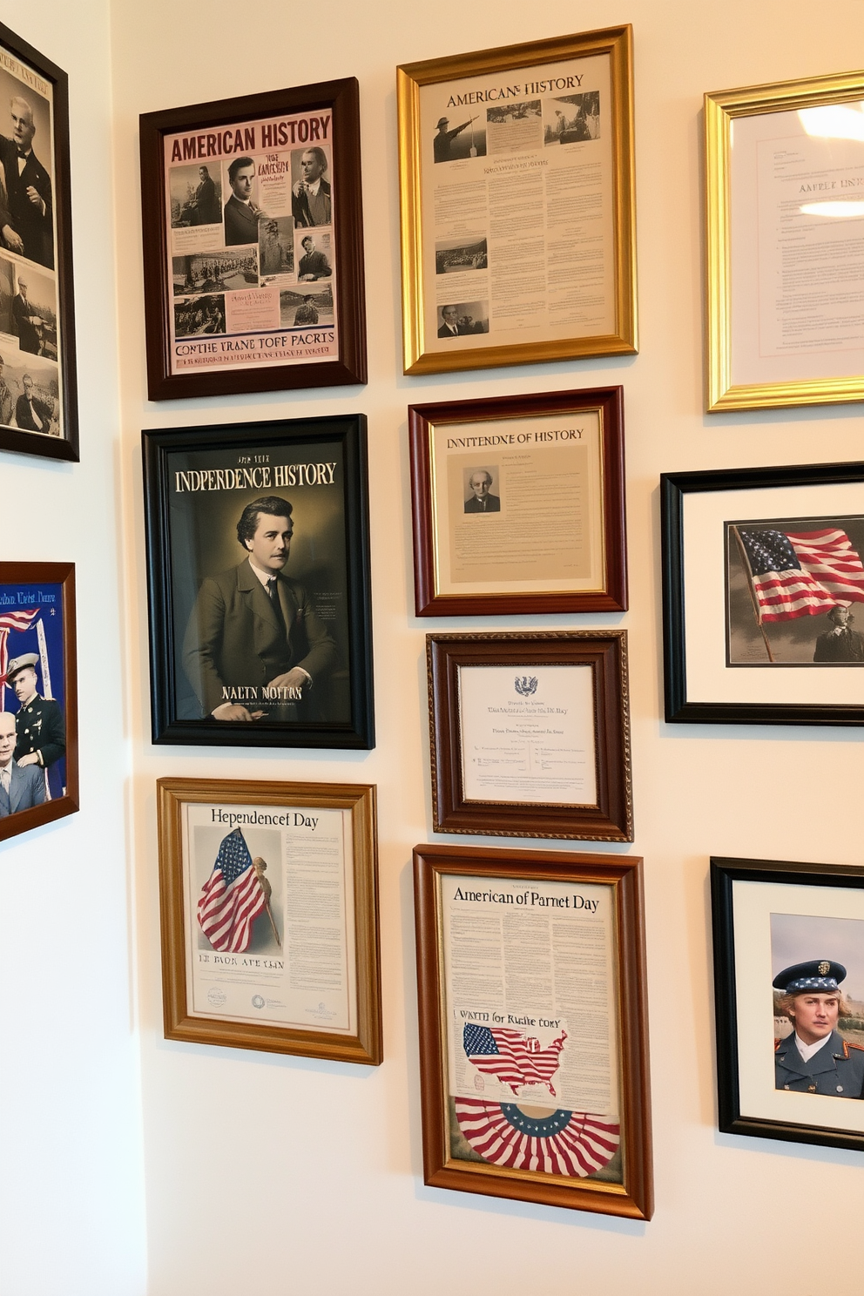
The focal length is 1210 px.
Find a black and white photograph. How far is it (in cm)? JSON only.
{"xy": [260, 584], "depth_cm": 157.8}
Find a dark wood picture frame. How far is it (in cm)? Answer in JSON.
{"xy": [627, 1027], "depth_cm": 146.8}
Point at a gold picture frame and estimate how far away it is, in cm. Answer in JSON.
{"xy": [526, 151], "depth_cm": 146.2}
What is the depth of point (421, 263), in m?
1.502
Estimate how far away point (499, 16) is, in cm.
147.0
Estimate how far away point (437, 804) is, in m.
1.525
